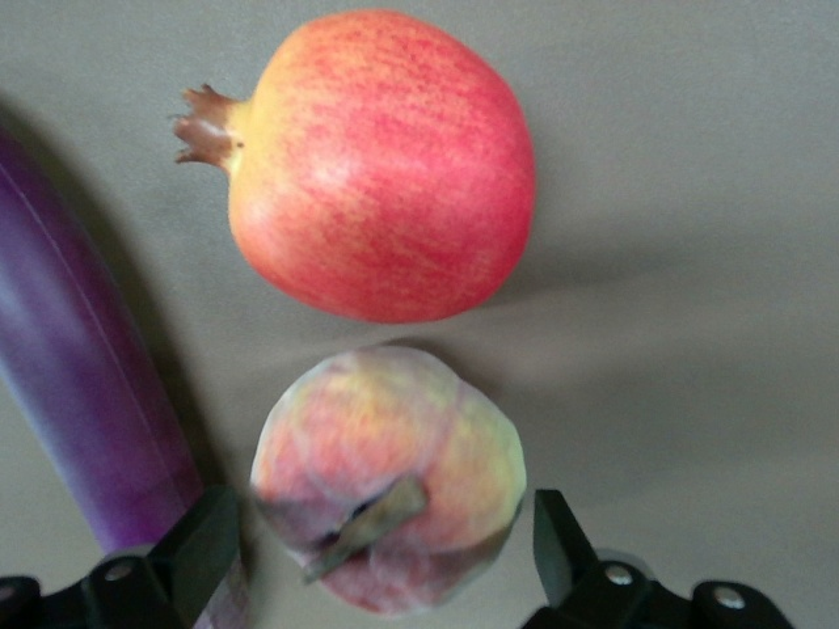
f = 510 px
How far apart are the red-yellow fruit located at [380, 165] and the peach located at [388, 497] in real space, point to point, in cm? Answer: 8.2 cm
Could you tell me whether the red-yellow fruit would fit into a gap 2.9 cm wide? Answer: nope
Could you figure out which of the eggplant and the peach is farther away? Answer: the eggplant
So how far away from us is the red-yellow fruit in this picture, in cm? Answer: 10.0 cm
